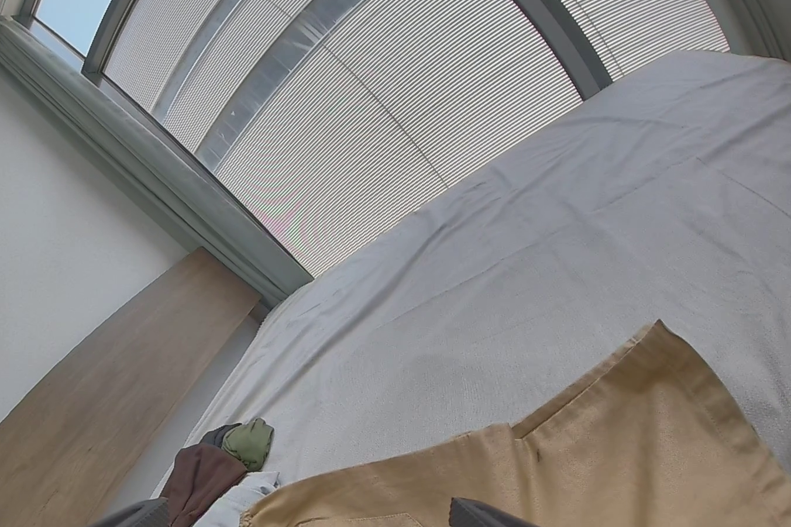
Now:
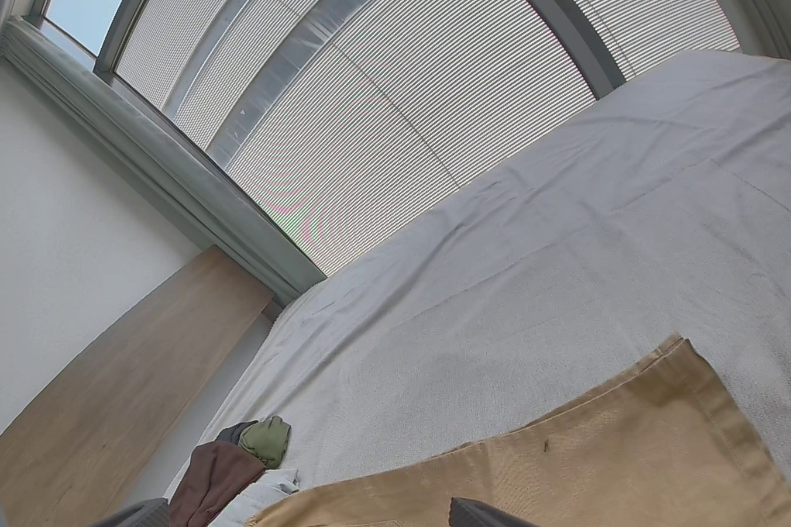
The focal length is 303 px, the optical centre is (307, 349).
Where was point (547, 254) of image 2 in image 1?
[528, 254]
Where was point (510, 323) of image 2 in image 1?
[490, 323]
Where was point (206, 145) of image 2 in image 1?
[195, 147]
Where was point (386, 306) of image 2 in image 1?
[369, 307]
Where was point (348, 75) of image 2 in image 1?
[338, 77]
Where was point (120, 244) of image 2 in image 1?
[107, 246]
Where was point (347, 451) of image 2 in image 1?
[327, 453]
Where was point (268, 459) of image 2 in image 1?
[250, 462]
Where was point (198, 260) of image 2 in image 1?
[185, 262]
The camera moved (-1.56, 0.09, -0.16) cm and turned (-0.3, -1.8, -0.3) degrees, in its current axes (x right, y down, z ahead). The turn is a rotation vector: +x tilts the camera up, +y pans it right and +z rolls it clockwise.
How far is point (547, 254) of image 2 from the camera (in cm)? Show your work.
Same point in image 1: (528, 254)
Lens distortion: too large to triangulate
Estimated depth ~ 34.3 cm
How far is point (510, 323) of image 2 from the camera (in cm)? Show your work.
Same point in image 1: (490, 323)
Lens distortion: too large to triangulate
Estimated depth ~ 32.5 cm
